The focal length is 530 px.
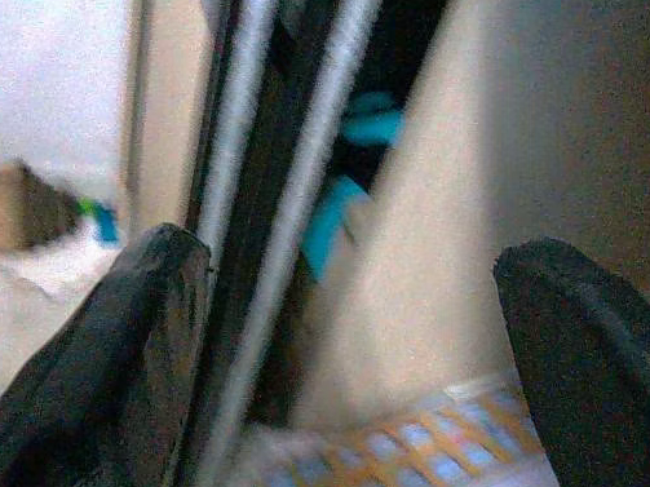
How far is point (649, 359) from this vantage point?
6.3 centimetres

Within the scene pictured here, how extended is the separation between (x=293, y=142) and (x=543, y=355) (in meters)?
0.199

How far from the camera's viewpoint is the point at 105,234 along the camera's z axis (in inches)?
47.00

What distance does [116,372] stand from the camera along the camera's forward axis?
60mm

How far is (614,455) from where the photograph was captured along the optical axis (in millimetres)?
69

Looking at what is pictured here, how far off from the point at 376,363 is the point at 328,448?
0.098m

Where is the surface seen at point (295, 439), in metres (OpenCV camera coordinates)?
(-0.032, 0.205, 0.550)

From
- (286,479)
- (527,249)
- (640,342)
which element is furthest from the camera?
(286,479)

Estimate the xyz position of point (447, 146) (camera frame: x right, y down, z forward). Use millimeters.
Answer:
(93, -74, 401)

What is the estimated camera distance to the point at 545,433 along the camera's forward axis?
0.287ft

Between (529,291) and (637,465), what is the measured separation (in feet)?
0.100

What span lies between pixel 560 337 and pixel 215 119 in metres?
0.231

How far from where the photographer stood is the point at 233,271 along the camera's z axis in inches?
12.59

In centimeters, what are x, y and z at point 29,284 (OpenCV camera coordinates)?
(-60.1, 8.4, 104.8)

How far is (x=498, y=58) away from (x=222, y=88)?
0.207 m

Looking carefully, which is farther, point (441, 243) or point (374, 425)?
point (374, 425)

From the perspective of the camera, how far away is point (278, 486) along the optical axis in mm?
500

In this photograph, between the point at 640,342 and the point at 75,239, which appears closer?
the point at 640,342

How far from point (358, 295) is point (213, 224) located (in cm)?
20.5

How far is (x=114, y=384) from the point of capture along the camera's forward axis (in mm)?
59

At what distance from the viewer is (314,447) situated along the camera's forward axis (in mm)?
538

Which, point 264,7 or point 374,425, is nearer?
point 264,7

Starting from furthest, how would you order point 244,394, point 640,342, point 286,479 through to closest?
point 286,479 → point 244,394 → point 640,342
